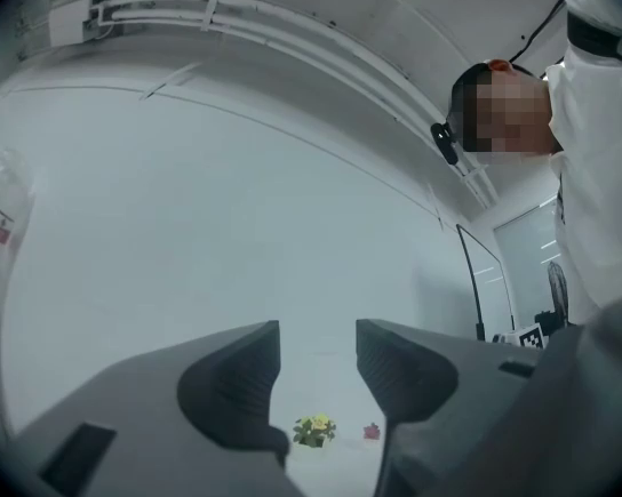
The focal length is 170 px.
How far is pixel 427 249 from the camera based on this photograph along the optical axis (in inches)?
46.27

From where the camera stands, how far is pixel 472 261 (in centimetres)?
78.3

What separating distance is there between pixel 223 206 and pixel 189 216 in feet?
0.433

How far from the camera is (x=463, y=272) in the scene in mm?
1415

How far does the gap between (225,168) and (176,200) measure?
25.5 cm

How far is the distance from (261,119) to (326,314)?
1159 mm

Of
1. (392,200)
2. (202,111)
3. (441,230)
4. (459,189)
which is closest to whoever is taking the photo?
(202,111)

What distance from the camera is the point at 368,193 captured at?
108.4 centimetres

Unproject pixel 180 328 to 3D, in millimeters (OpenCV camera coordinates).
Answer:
(-380, 236, 413)

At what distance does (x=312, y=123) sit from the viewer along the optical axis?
117.7 centimetres

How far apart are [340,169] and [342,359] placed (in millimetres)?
1041

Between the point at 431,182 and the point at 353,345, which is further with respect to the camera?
the point at 431,182

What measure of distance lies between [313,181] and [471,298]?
1881 millimetres

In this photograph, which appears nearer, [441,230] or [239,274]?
[239,274]

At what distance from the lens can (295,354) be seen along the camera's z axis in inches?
20.93

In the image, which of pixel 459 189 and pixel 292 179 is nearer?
pixel 292 179

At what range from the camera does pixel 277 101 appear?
1.111 metres

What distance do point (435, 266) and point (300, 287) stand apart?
1112 mm

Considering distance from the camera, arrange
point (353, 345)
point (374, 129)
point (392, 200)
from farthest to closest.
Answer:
point (374, 129) > point (392, 200) > point (353, 345)

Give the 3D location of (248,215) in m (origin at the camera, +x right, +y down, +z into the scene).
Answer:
(-0.243, -0.128, 0.645)

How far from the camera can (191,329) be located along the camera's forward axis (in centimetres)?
42.7

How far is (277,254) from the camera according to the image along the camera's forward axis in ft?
2.101

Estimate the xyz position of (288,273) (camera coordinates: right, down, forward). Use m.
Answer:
(-0.083, 0.093, 0.633)
